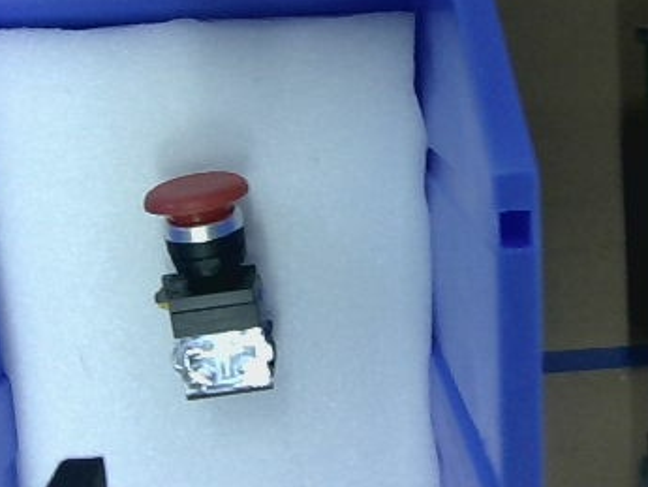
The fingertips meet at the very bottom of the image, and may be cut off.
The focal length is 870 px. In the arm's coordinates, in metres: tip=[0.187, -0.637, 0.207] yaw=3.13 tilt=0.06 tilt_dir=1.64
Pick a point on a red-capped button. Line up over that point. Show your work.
Red-capped button: at (192, 200)
Spot straight below the gripper: (343, 233)
Offset right in the image ≈ -0.054 m
Offset up in the image ≈ 0.018 m
Image right, in the arm's axes = (cos(yaw), sin(yaw)) = (cos(3.13), sin(3.13)) = (-1.000, 0.012)
Image up, in the arm's axes = (-sin(yaw), cos(yaw)) = (-0.012, -1.000)
Move = offset right · image right + offset up · image up = -0.054 · (-1.000, 0.012) + 0.018 · (-0.012, -1.000) = (0.054, -0.019) m
Target = tip + move = (0.187, -0.637) + (0.054, -0.019) = (0.241, -0.656) m
Length of the move = √(0.054² + (-0.019)²) = 0.057 m
Already lined up (within 0.02 m)? 0.057 ≥ 0.02, so no
